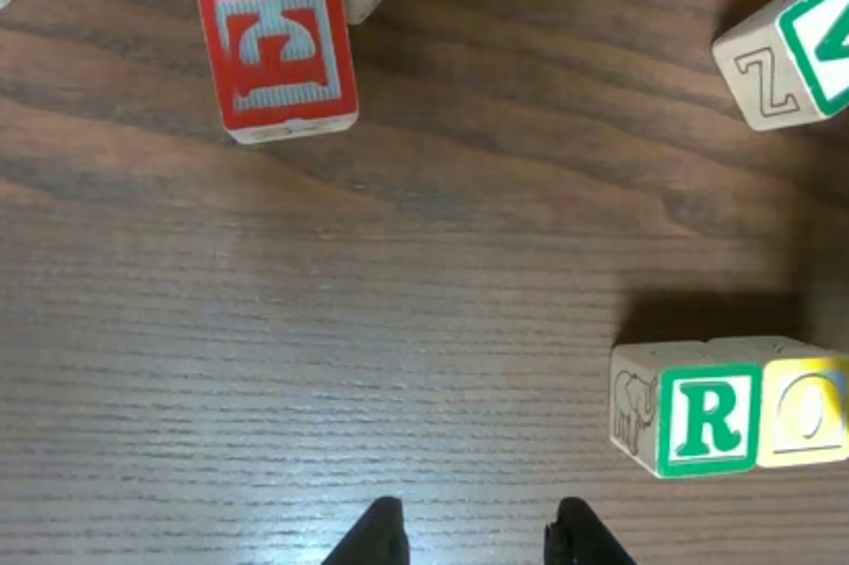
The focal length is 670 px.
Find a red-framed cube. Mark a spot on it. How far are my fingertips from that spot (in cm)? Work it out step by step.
Where the fingertips would meet: pixel (465, 536), depth ~ 9.5 cm
Red-framed cube: pixel (273, 17), depth ~ 13.9 cm
Forward = object depth - fingertip depth = 13.9 - 9.5 = 4.4 cm
Right of the fingertips ~ -4.0 cm
Down from the fingertips ~ -9.2 cm
Total distance = sqrt(forward**2 + right**2 + down**2) = sqrt(4.4**2 + (-4.0)**2 + (-9.2)**2) = 11.0 cm
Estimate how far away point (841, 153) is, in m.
0.21
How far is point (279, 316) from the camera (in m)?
0.18
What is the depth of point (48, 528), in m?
0.17
